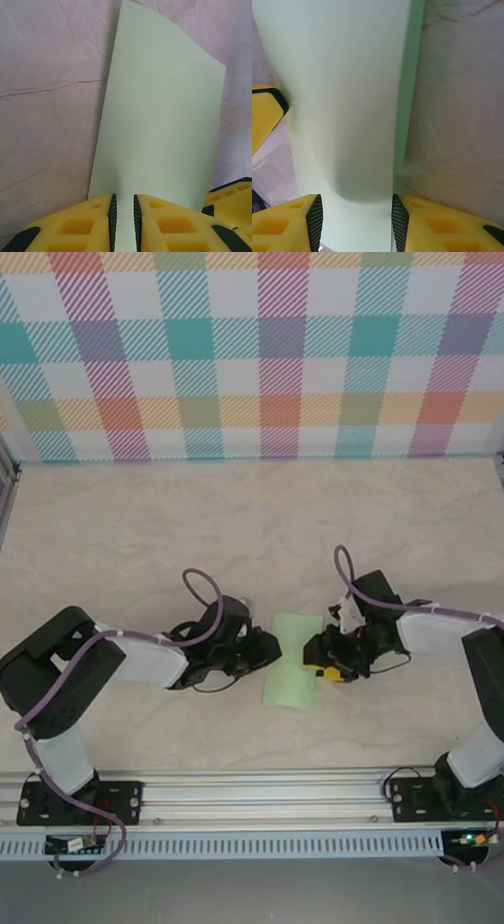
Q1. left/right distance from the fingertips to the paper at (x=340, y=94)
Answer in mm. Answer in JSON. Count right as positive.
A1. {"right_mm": -8}

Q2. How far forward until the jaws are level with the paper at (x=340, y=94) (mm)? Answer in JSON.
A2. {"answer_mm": 28}

